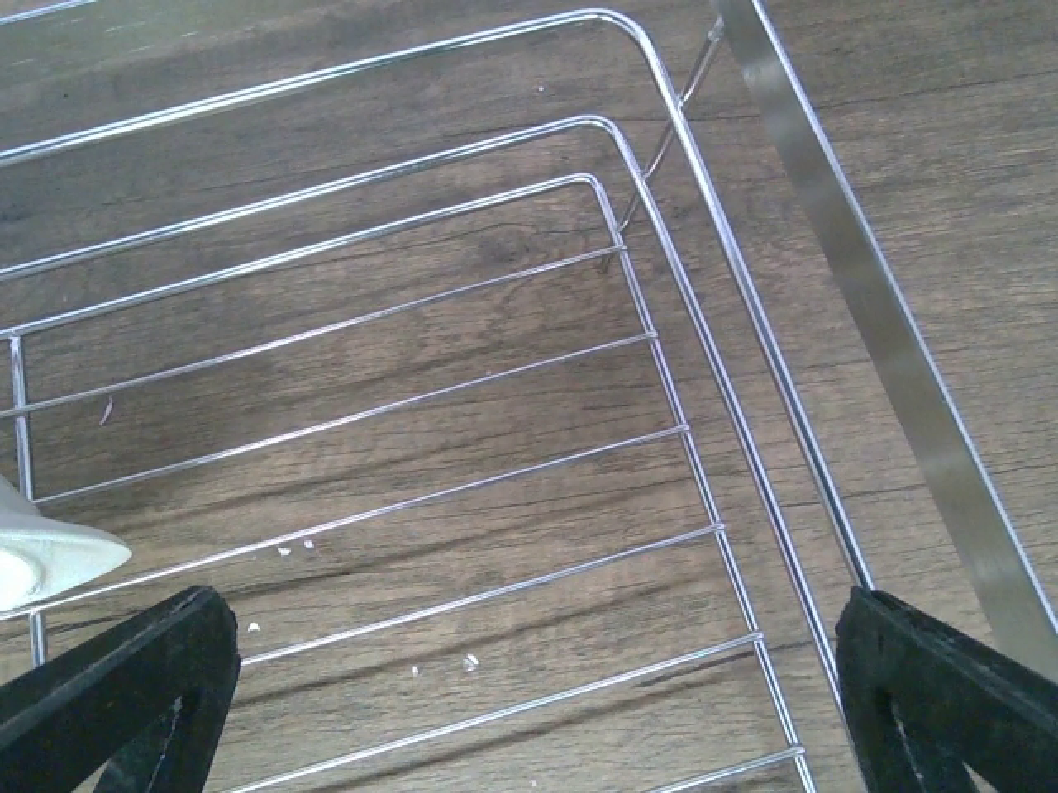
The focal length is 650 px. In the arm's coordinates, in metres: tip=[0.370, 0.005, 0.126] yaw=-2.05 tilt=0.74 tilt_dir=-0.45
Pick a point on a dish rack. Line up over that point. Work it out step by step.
Dish rack: at (177, 570)
Going straight down, the gripper lands at: (547, 612)
Offset right in the picture: about -0.110 m
Offset up in the picture: about 0.012 m
Picture right, in the arm's axes = (cos(yaw), sin(yaw)) = (cos(-2.05), sin(-2.05)) = (-0.461, -0.887)
Picture up, in the arm's axes = (-sin(yaw), cos(yaw)) = (0.887, -0.461)
Move = offset right * picture right + offset up * picture up = -0.110 * (-0.461, -0.887) + 0.012 * (0.887, -0.461) = (0.061, 0.092) m
Goal = tip + move = (0.370, 0.005) + (0.061, 0.092) = (0.431, 0.097) m
Distance to move = sqrt(0.061^2 + 0.092^2) = 0.110 m
Lined up already (within 0.02 m)? 0.110 >= 0.02, so no
